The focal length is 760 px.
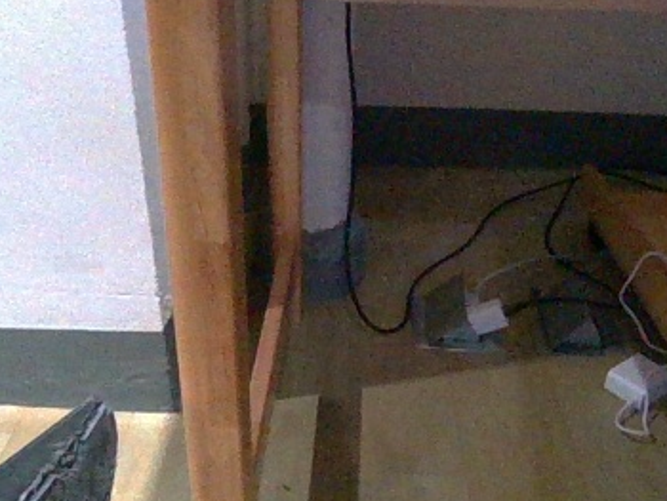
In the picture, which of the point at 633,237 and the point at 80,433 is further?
the point at 633,237

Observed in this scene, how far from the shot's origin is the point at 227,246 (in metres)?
0.40

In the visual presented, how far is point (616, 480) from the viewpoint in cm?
78.0

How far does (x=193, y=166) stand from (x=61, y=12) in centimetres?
32.9

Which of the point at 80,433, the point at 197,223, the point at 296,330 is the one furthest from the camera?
the point at 296,330

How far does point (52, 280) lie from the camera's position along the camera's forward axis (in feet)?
2.46

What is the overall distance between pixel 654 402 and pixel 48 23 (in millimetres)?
763

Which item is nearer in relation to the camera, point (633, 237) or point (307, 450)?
point (307, 450)

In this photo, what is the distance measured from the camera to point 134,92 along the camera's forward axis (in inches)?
26.00

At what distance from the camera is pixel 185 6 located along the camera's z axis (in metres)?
0.33

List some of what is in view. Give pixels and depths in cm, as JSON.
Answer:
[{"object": "small white adapter", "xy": [637, 380], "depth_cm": 90.2}, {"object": "desk leg", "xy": [208, 242], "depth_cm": 39.9}]

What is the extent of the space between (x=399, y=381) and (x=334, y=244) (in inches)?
7.51

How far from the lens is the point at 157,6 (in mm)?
336

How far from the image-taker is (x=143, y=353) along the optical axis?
0.80 metres

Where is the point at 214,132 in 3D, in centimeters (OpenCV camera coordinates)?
(-5.6, -5.6, 36.5)

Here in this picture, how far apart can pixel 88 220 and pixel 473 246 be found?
0.67 metres

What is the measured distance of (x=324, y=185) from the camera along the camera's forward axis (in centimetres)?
90.6

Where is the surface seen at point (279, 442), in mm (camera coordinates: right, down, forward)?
(-58, 207, 814)
